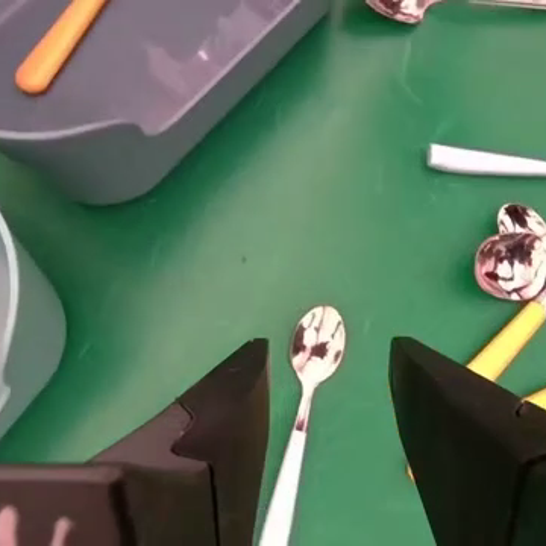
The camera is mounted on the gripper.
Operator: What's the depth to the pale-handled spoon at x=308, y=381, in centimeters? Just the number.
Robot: 27.3
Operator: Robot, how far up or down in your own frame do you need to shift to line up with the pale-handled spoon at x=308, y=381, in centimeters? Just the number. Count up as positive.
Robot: -9.2
